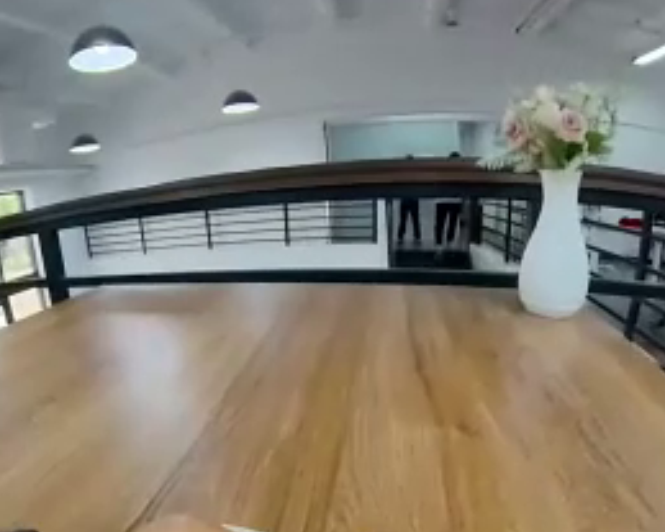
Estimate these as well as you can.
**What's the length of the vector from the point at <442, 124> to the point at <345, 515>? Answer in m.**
About 5.914 m, straight-line.

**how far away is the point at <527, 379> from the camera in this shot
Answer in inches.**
The camera is 15.9 in from the point at <527, 379>.

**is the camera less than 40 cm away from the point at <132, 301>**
No.

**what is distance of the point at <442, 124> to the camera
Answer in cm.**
It's roughly 554.5 cm from the lens.

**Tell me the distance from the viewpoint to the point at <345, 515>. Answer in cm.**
Approximately 21.1 cm.

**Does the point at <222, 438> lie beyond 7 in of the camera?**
Yes.

